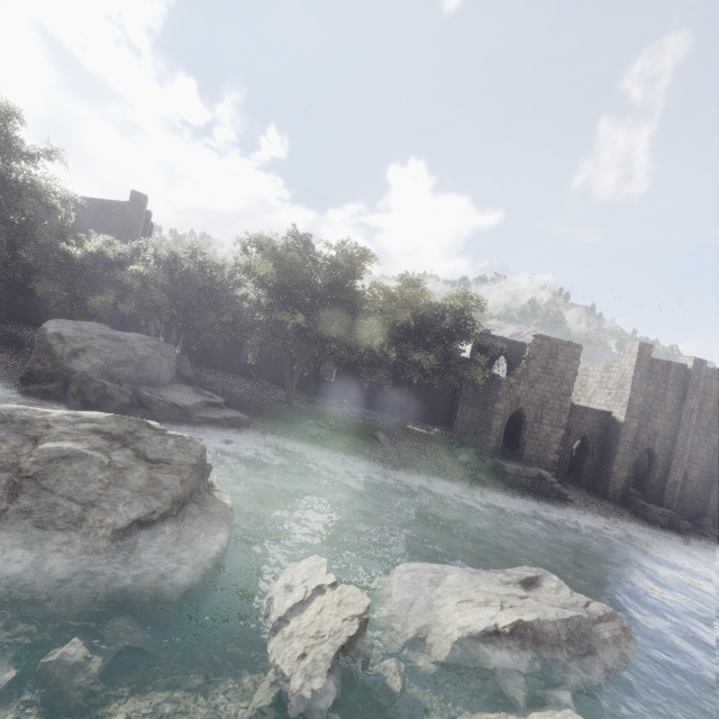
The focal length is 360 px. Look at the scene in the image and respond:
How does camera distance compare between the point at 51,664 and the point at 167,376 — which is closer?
the point at 51,664

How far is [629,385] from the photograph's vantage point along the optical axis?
2844 centimetres

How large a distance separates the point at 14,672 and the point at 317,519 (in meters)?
9.52

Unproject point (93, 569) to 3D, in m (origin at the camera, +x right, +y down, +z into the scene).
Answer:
(-5.37, 4.23, 7.27)

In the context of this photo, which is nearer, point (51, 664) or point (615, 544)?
point (51, 664)

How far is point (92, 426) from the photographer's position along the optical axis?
905cm

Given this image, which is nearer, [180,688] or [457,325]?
[180,688]

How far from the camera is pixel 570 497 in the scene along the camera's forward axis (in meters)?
25.2

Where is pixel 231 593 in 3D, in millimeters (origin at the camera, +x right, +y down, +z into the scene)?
(-3253, 5976, 9172)

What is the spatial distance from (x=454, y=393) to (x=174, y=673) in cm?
3735

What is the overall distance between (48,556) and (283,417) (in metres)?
15.4

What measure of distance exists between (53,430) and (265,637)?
692 cm

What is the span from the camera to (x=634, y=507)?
90.5ft

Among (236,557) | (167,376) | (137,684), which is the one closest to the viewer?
(137,684)

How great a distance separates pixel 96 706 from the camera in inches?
226

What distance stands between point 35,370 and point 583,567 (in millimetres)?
25607

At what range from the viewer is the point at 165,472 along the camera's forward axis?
9219mm

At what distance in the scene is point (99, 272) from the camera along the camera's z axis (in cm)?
2027

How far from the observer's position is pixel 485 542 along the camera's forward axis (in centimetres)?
1636

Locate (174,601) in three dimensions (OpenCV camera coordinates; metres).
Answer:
(-3.95, 5.17, 7.68)

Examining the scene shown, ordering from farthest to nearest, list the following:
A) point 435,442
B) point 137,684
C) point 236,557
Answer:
point 435,442 > point 236,557 > point 137,684

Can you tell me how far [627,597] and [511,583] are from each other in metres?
8.94

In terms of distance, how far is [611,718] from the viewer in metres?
8.39
